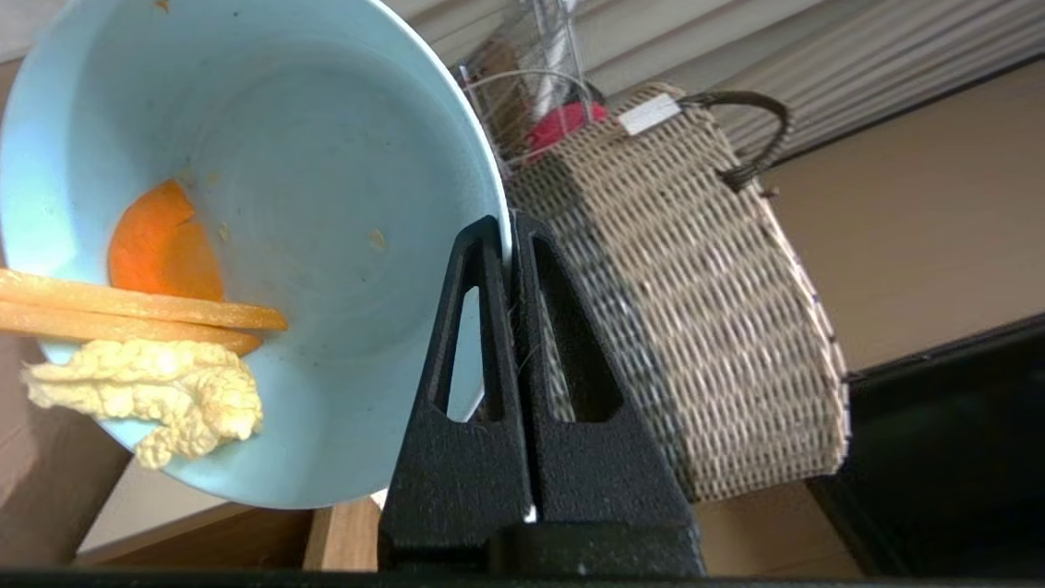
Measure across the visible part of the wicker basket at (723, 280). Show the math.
True span ≈ 35.1 cm
Endpoints: (636, 136), (836, 468)
Span in pixels = √((836 - 636)² + (468 - 136)²) = 388 px
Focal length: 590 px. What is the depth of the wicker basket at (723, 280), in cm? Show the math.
Distance from the camera = focal length · true span / span in pixels = 590 · 35.1 / 388 = 53.4 cm
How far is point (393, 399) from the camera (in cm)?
16.9
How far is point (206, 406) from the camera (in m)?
0.155
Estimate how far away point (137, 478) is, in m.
0.670
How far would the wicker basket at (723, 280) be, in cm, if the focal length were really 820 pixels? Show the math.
Distance from the camera = focal length · true span / span in pixels = 820 · 35.1 / 388 = 74.2 cm
